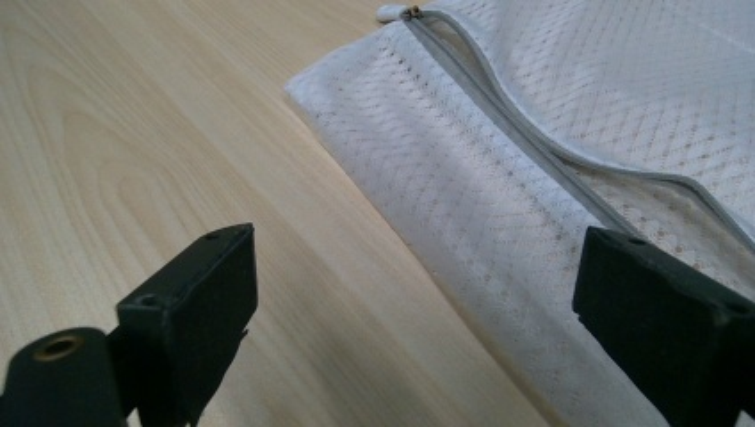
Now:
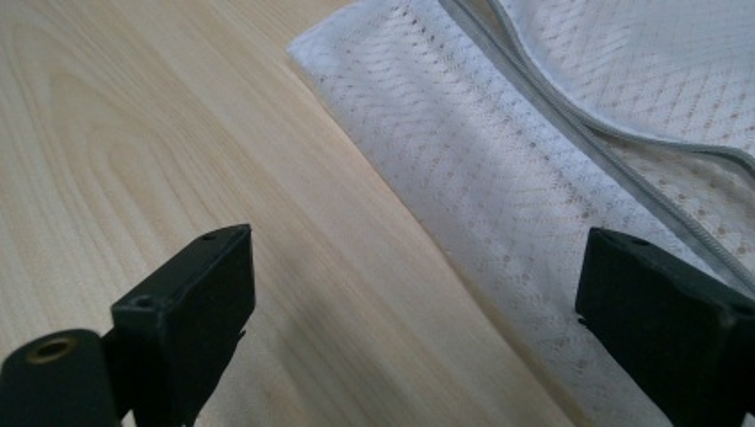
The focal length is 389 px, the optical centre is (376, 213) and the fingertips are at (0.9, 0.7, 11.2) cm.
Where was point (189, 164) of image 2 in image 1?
[194, 195]
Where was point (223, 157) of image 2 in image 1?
[226, 188]
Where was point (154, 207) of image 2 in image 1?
[161, 235]
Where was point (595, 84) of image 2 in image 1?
[565, 118]
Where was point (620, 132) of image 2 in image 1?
[587, 161]
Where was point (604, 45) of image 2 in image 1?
[572, 82]
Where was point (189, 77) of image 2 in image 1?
[193, 114]
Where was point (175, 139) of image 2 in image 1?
[181, 172]
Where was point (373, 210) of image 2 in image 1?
[365, 236]
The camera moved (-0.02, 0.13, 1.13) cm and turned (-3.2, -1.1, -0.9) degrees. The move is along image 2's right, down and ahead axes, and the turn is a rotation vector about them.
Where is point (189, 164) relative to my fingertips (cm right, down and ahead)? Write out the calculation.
In image 1: (194, 195)
Lens distortion: small
With the camera's turn undone = (194, 195) rotated by (3.2, 1.1, 0.9) degrees = (203, 171)
Disparity in x = 203 - 189 = 14 px
Pixels from centre = 203 - 376 = -173 px
Depth = (focal length * move right - pixels from centre * move ahead) / disparity = (389 * (-0.02) - (-173) * 1.13) / 14 = (-7.78 - (-195.49)) / 14 = 187.71 / 14 = 13.4 cm
Right of the camera = (x - centre x) * depth / focal length = (189 - 376) * 13.4 / 389 = -6.4 cm
Down from the camera = (y - centre y) * depth / focal length = (164 - 213) * 13.4 / 389 = -1.7 cm
From the fingertips = (right, down, depth) - fingertips = (-6.4, -1.7, 13.4) - (0.9, 0.7, 11.2) = (-7.3, -2.4, 2.2) cm
Between the fingers? no
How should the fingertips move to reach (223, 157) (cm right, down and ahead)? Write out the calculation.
In image 1: (226, 188)
Lens distortion: small
With the camera's turn undone = (226, 188) rotated by (3.2, 1.1, 0.9) degrees = (234, 164)
Disparity in x = 234 - 223 = 11 px
Pixels from centre = 234 - 376 = -142 px
Depth = (focal length * move right - pixels from centre * move ahead) / disparity = (389 * (-0.02) - (-142) * 1.13) / 11 = (-7.78 - (-160.46)) / 11 = 152.68 / 11 = 13.9 cm
Right of the camera = (x - centre x) * depth / focal length = (223 - 376) * 13.9 / 389 = -5.5 cm
Down from the camera = (y - centre y) * depth / focal length = (157 - 213) * 13.9 / 389 = -2.0 cm
From the fingertips = (right, down, depth) - fingertips = (-5.5, -2.0, 13.9) - (0.9, 0.7, 11.2) = (-6.4, -2.7, 2.7) cm
Between the fingers? no
